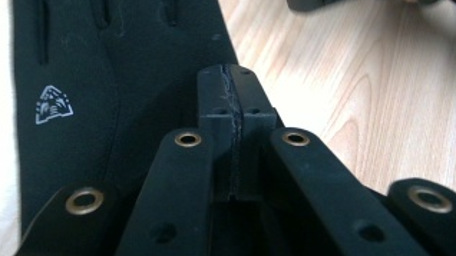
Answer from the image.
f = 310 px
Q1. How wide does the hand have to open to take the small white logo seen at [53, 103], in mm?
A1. ~14 millimetres

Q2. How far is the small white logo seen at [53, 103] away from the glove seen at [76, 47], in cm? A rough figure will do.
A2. ~3 centimetres

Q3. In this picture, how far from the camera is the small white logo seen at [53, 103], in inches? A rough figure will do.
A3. ~5 inches

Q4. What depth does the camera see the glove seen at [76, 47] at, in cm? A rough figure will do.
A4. ~16 centimetres

